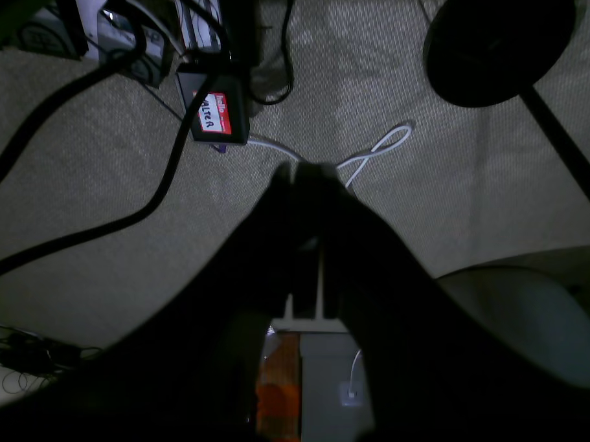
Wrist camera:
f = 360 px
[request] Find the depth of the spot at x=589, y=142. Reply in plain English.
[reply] The spot at x=589, y=142 sits about 26.8in away.
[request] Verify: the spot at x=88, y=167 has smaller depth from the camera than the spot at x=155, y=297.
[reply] yes
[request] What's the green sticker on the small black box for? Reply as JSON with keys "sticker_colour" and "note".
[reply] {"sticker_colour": "red and white", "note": "The sticker isn't green, and its purpose isn't clear from the photo."}
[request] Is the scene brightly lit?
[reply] No, it's quite dim
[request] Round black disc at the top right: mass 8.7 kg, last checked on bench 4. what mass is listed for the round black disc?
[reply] 8.7 kg
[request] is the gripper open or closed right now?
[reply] Looks closed, or nearly so
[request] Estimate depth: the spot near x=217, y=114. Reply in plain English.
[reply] I'd say 22.4in.
